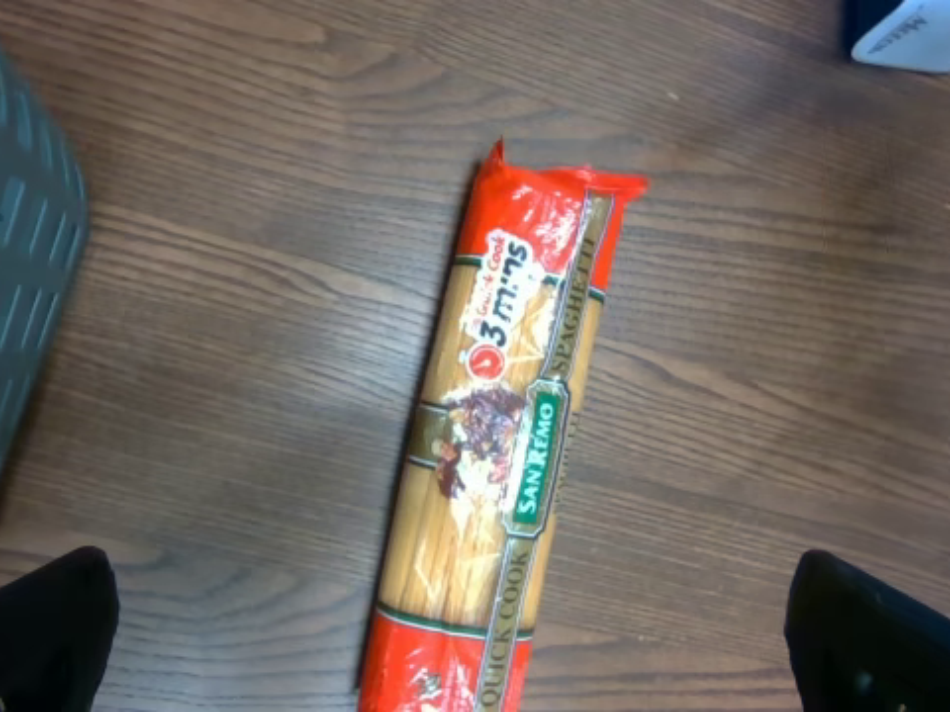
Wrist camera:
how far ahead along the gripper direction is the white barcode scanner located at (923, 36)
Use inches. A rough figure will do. 14 in.
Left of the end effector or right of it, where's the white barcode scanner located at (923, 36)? Right.
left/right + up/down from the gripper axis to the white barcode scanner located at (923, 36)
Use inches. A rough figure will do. Right: 11 in, then up: 3 in.
